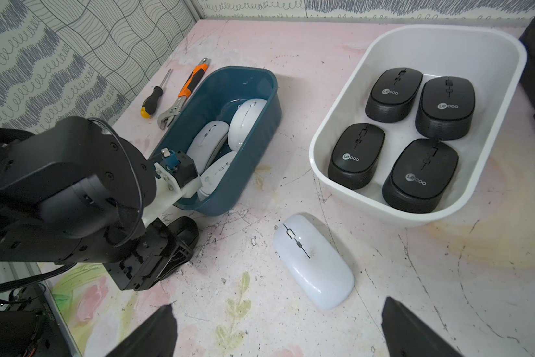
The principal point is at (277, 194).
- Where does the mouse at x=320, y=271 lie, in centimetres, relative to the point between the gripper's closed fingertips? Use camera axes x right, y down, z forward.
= (4.8, 3.4, 15.0)
